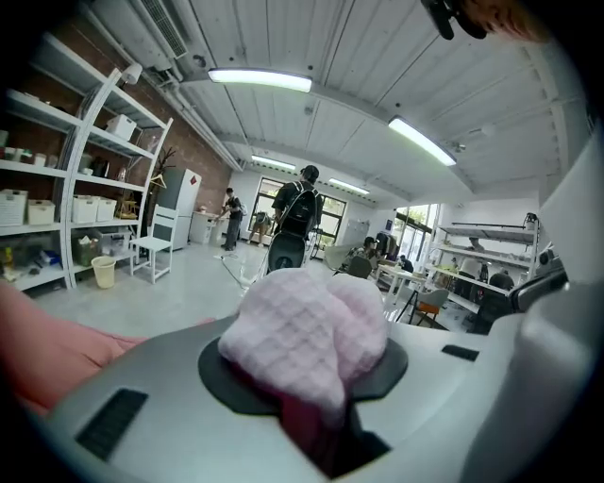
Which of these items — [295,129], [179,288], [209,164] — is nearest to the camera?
[179,288]

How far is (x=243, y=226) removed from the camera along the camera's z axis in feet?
20.854

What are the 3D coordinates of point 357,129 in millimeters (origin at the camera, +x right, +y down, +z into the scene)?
(1140, -2424, 2594)

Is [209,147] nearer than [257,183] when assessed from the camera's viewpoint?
Yes

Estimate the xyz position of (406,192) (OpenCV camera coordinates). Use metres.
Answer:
(4.038, -1.856, 4.881)

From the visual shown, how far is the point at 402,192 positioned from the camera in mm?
4818

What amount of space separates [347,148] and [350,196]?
123.86 inches

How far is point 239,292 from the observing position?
212.6 centimetres

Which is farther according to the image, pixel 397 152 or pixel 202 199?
pixel 202 199

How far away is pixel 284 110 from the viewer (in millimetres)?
2499

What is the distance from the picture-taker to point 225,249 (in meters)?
4.219

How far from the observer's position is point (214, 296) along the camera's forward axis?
1795 millimetres

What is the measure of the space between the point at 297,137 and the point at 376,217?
5182 millimetres

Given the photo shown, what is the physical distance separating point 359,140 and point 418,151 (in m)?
1.438

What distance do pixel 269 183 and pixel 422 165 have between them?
585.6cm

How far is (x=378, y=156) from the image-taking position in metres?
3.316

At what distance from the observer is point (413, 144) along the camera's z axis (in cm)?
232.5
